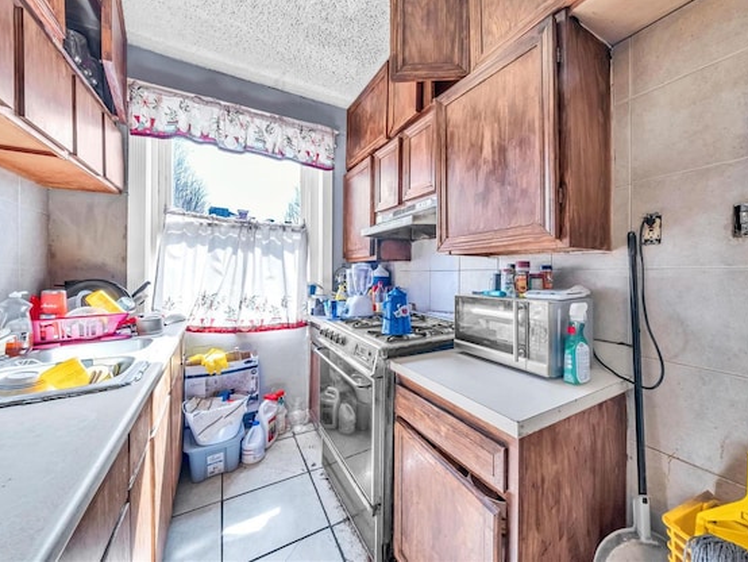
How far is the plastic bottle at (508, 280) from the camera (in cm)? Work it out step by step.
Endpoints: (508, 263), (508, 296)
Actual size ≈ 13.7 cm
Apparent size = 296 - 263 = 33 px
Focal length ≈ 310 px
Depth = focal length × actual size / apparent size = 310 × 13.7 / 33 = 128.7 cm
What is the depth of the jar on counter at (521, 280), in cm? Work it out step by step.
Endpoints: (523, 260), (520, 295)
Actual size ≈ 14.2 cm
Apparent size = √((523 - 520)² + (295 - 260)²) = 35 px
Depth = focal length × actual size / apparent size = 310 × 14.2 / 35 = 125.8 cm
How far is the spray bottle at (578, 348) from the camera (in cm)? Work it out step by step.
Endpoints: (578, 302), (576, 385)
Actual size ≈ 26.1 cm
Apparent size = √((578 - 576)² + (385 - 302)²) = 83 px
Depth = focal length × actual size / apparent size = 310 × 26.1 / 83 = 97.5 cm
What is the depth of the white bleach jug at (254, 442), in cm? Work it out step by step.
Endpoints: (253, 420), (253, 464)
Actual size ≈ 26.8 cm
Apparent size = 464 - 420 = 44 px
Depth = focal length × actual size / apparent size = 310 × 26.8 / 44 = 188.8 cm
